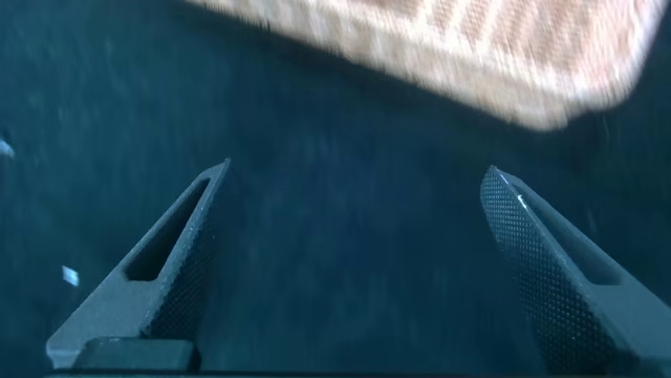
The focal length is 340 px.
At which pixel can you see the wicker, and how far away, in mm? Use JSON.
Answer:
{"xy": [473, 53], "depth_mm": 231}

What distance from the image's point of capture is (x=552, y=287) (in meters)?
0.086

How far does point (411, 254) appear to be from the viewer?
282 mm

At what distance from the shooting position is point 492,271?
0.276 metres

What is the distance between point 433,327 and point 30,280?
1.148 ft

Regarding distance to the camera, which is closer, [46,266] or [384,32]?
[384,32]

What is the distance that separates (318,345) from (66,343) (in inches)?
9.46

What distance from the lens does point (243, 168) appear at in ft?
0.968

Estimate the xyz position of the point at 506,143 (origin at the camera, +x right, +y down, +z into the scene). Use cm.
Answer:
(14.6, -4.2, 28.5)

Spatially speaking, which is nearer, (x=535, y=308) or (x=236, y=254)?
(x=535, y=308)

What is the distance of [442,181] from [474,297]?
0.098 m

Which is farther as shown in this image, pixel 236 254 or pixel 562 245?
pixel 236 254

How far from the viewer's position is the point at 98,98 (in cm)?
30.7

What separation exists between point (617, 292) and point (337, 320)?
0.756ft

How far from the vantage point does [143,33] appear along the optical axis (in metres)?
0.310

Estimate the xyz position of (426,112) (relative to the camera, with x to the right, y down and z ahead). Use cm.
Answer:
(7.9, -6.8, 29.1)

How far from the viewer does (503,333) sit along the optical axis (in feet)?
0.893

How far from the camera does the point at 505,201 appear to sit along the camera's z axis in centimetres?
11.1
